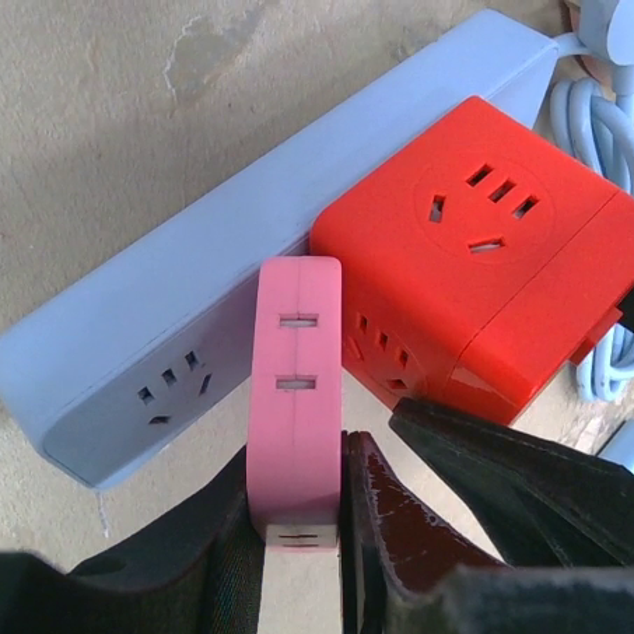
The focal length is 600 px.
| the pink plug adapter near <293, 448> width estimate (centimeters) | 1.6 |
| farther object (the pink plug adapter near <293, 448> | the red cube socket near <494, 245>) | red cube socket |
| max dimension of the pink plug adapter near <293, 448> (centimeters) | 5.6 |
| the pale blue power strip near <111, 367> depth from viewpoint (centimeters) | 11.8 |
